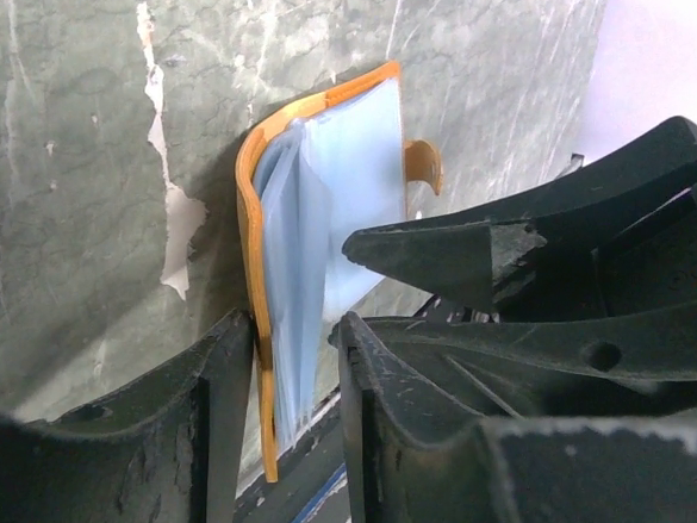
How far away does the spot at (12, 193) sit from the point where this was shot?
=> around 11.3 cm
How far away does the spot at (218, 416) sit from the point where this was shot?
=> around 9.7 cm
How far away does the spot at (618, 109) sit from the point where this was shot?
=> around 66.5 cm
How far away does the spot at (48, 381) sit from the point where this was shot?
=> around 13.4 cm
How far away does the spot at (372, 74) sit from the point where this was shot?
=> around 21.9 cm
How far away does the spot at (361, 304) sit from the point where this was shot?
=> around 28.1 cm
